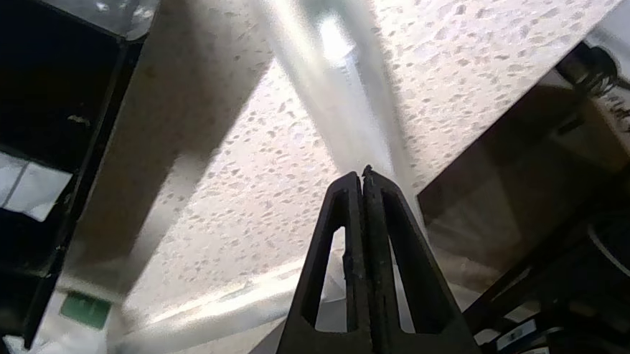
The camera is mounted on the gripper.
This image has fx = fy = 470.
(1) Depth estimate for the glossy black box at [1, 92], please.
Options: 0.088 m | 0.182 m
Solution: 0.182 m
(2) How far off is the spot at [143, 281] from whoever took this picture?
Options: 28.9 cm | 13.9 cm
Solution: 28.9 cm
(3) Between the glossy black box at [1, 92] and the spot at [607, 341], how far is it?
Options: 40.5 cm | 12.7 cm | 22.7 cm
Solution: 40.5 cm
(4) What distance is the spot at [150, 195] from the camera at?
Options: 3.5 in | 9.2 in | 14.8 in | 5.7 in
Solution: 9.2 in
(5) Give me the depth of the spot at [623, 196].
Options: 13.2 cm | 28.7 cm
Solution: 28.7 cm
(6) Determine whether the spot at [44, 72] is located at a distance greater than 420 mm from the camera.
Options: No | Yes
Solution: No
